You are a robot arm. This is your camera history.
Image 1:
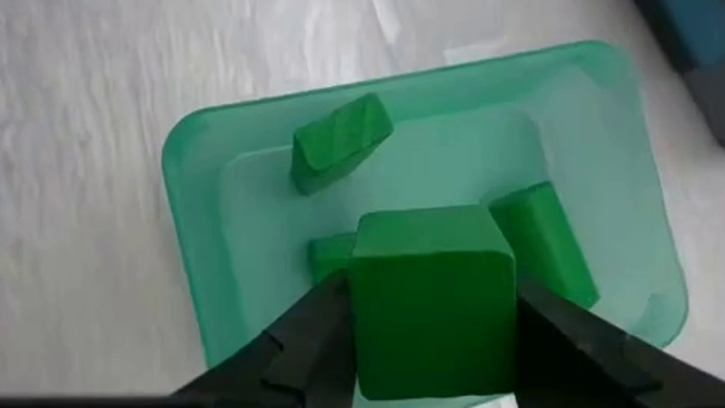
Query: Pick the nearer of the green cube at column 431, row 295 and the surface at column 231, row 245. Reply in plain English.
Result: The green cube at column 431, row 295, by the look of it.
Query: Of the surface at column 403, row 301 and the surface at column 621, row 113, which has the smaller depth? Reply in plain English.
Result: Going with the surface at column 403, row 301.
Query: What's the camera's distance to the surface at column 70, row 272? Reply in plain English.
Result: It's roughly 23.3 cm from the lens.
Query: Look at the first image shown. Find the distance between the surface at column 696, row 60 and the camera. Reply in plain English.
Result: 25.8 cm from the camera.
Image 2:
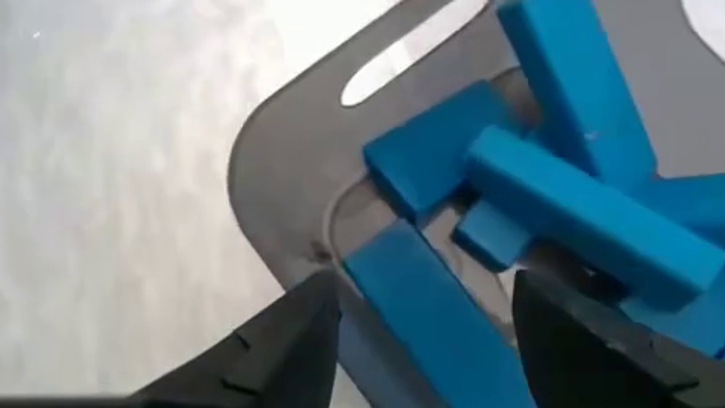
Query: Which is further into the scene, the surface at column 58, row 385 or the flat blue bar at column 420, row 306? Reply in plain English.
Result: That's the surface at column 58, row 385.
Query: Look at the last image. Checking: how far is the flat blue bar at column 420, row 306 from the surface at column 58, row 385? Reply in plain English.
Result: They're about 15.3 cm apart.
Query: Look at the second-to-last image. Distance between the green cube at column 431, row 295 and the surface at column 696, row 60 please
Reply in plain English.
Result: ~25.6 cm
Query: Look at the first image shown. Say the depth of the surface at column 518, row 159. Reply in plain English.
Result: 26.5 cm.
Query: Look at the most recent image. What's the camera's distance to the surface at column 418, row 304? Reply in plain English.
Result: Depth: 16.2 cm.
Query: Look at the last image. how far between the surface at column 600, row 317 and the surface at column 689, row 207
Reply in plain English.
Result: I get 11.4 cm.
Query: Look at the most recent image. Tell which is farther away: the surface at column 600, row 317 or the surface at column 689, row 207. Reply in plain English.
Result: The surface at column 689, row 207 is the farther one.
